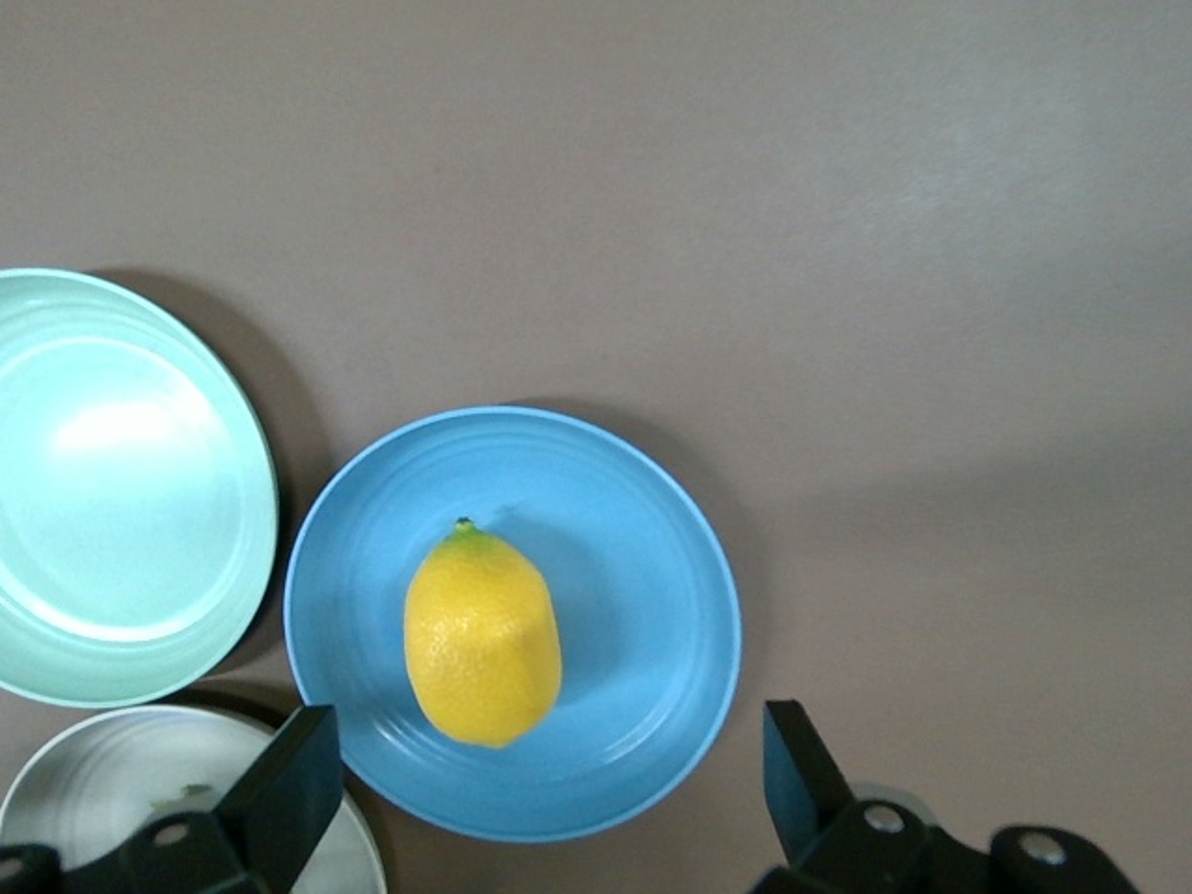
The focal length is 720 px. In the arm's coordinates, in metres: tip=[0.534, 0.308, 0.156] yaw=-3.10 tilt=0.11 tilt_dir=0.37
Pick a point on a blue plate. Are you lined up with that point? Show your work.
Blue plate: pixel (634, 559)
Spot straight below the gripper: (609, 536)
Offset right in the image ≈ 0.011 m
Offset up in the image ≈ -0.010 m
Image right, in the arm's axes = (cos(yaw), sin(yaw)) = (cos(-3.10), sin(-3.10)) = (-0.999, -0.042)
Image up, in the arm's axes = (-sin(yaw), cos(yaw)) = (0.042, -0.999)
Move = offset right · image right + offset up · image up = 0.011 · (-0.999, -0.042) + (-0.010) · (0.042, -0.999) = (-0.011, 0.010) m
Target = tip + move = (0.534, 0.308) + (-0.011, 0.010) = (0.523, 0.318) m
Distance to move = √((-0.011)² + 0.010²) = 0.015 m
Lined up (within 0.02 m)? 0.015 < 0.02, so yes
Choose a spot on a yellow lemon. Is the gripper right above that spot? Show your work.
Yellow lemon: pixel (483, 639)
Spot straight below the gripper: (609, 536)
Offset right in the image ≈ -0.042 m
Offset up in the image ≈ -0.026 m
Image right, in the arm's axes = (cos(yaw), sin(yaw)) = (cos(-3.10), sin(-3.10)) = (-0.999, -0.042)
Image up, in the arm's axes = (-sin(yaw), cos(yaw)) = (0.042, -0.999)
Move = offset right · image right + offset up · image up = -0.042 · (-0.999, -0.042) + (-0.026) · (0.042, -0.999) = (0.041, 0.028) m
Target = tip + move = (0.534, 0.308) + (0.041, 0.028) = (0.575, 0.336) m
Distance to move = √(0.041² + 0.028²) = 0.050 m
Lined up (within 0.02 m)? 0.050 ≥ 0.02, so no
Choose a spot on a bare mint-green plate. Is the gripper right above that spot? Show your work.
Bare mint-green plate: pixel (112, 485)
Spot straight below the gripper: (609, 536)
Offset right in the image ≈ -0.223 m
Offset up in the image ≈ 0.021 m
Image right, in the arm's axes = (cos(yaw), sin(yaw)) = (cos(-3.10), sin(-3.10)) = (-0.999, -0.042)
Image up, in the arm's axes = (-sin(yaw), cos(yaw)) = (0.042, -0.999)
Move = offset right · image right + offset up · image up = -0.223 · (-0.999, -0.042) + 0.021 · (0.042, -0.999) = (0.224, -0.012) m
Target = tip + move = (0.534, 0.308) + (0.224, -0.012) = (0.758, 0.296) m
Distance to move = √(0.224² + (-0.012)²) = 0.224 m
Lined up (within 0.02 m)? 0.224 ≥ 0.02, so no
